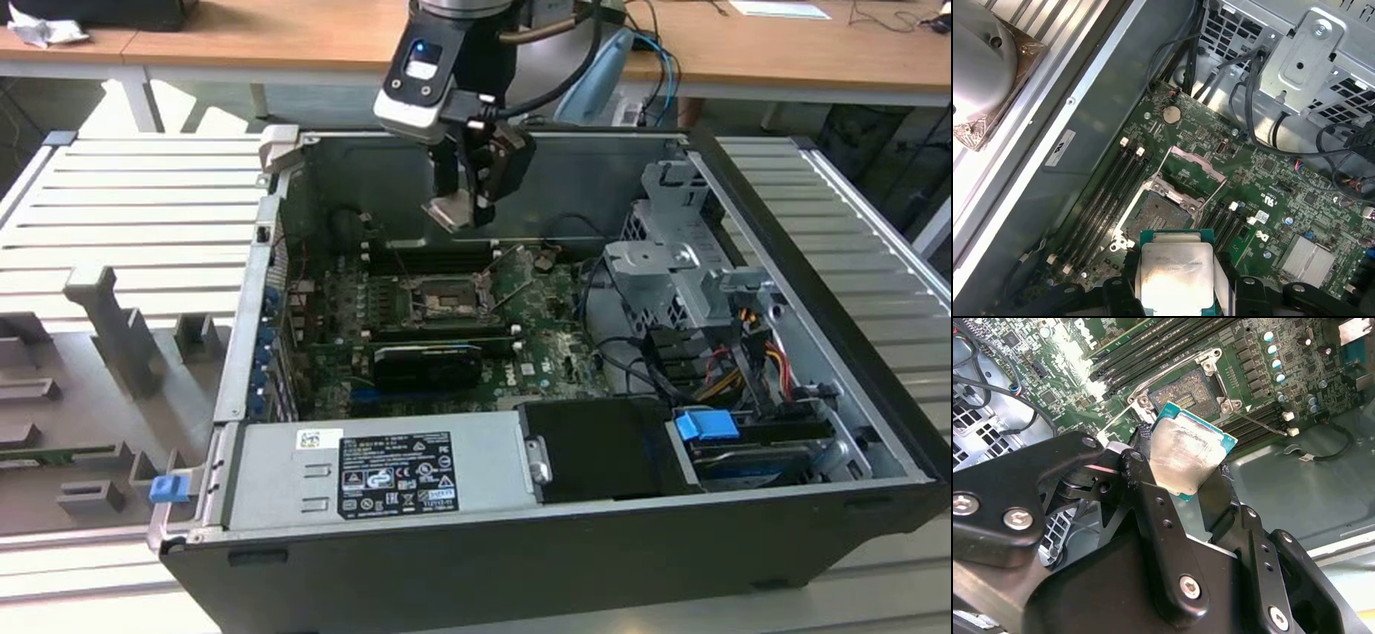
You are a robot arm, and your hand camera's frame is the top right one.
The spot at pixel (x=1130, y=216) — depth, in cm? 29.0cm
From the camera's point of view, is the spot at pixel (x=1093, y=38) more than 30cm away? No
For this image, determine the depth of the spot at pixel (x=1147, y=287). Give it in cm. 15.3cm
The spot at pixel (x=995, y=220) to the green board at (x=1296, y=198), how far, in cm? 28.3cm
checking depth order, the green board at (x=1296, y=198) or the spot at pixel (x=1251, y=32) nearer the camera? The spot at pixel (x=1251, y=32)
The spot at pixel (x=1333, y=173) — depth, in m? 0.285m
